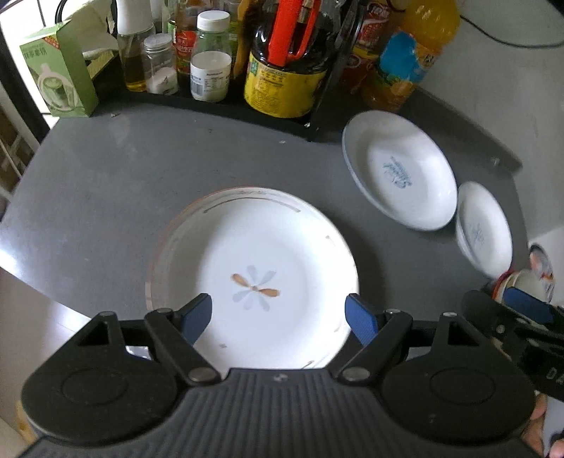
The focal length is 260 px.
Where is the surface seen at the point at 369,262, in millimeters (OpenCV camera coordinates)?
(110, 34, 307)

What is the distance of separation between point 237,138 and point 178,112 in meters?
0.099

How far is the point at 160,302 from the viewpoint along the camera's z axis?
0.723 feet

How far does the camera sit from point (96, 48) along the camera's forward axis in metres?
0.246

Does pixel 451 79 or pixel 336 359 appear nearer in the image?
pixel 336 359

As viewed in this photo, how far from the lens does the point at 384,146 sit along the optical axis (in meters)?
0.371

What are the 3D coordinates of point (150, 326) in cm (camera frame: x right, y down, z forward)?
(-4.5, 3.2, 8.1)

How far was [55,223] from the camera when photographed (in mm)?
241

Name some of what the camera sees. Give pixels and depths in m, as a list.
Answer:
- grey counter [105,183]: 0.272 m
- flower-patterned plate [254,261]: 0.273 m

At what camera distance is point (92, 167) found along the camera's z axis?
0.899 ft

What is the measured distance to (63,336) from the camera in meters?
0.203

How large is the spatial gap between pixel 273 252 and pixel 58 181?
0.304m

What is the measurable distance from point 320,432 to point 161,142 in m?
0.349

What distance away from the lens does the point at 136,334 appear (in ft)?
0.273

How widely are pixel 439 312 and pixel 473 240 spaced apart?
0.497 feet

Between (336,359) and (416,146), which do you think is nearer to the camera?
(336,359)

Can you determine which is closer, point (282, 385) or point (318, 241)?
point (282, 385)

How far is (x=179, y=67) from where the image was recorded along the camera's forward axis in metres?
0.306
